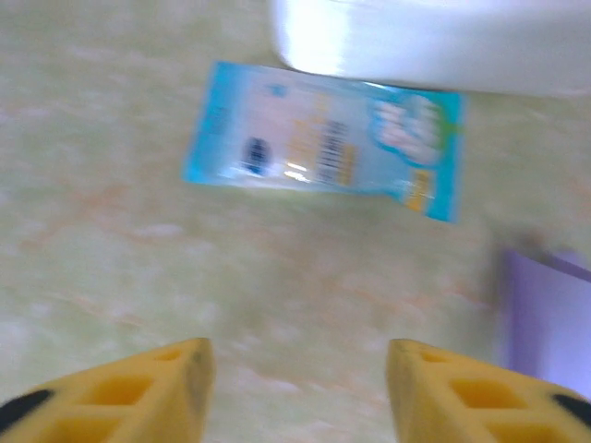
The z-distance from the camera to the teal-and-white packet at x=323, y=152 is 0.231 m.
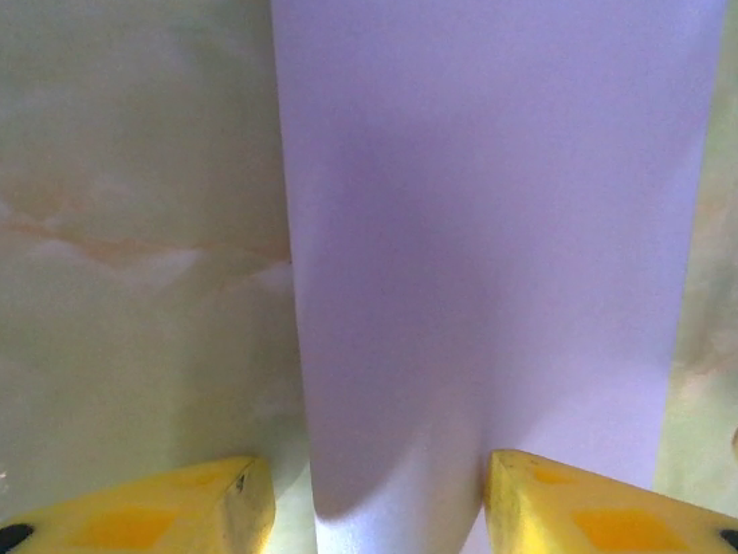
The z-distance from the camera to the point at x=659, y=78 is 0.100 m.
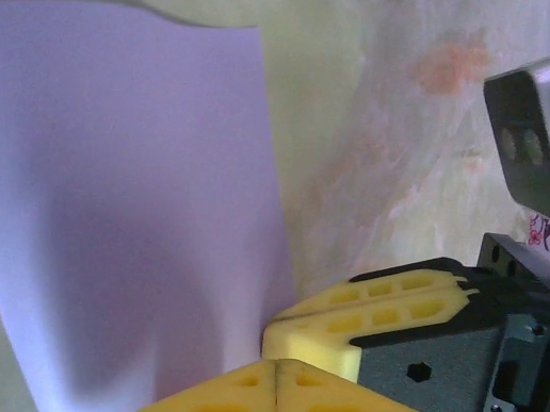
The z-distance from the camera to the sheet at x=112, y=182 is 0.094 m.
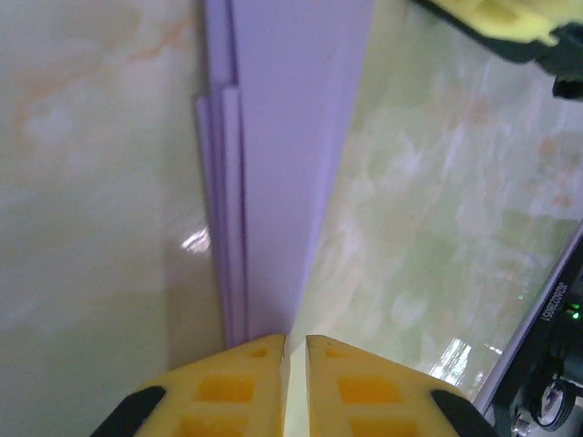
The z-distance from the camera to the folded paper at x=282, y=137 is 0.076 m.
